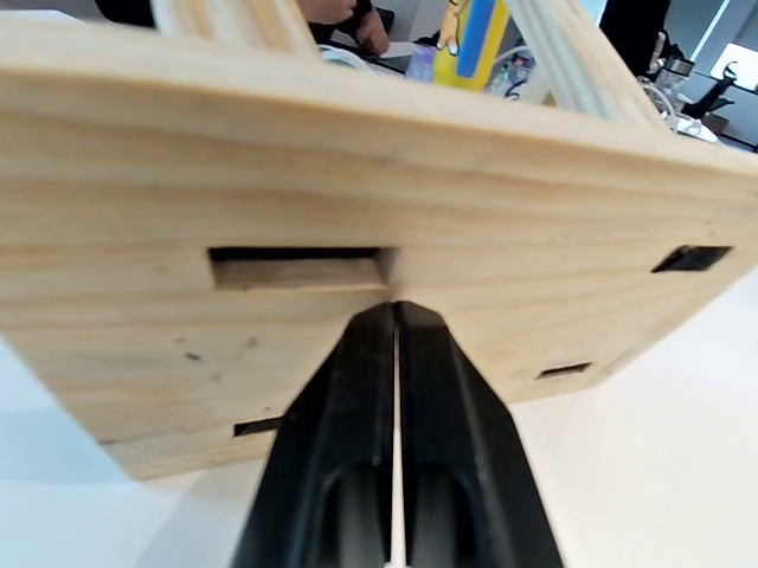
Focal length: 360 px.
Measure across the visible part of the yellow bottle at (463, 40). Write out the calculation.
Physical size ≈ 7.9 cm
Opposite edges: (441, 36), (497, 47)
Size in pixels = √((497 - 441)² + (47 - 36)²) = 57 px
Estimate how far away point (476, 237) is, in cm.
8.4
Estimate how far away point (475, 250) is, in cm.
8.7
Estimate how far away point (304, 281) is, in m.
0.08
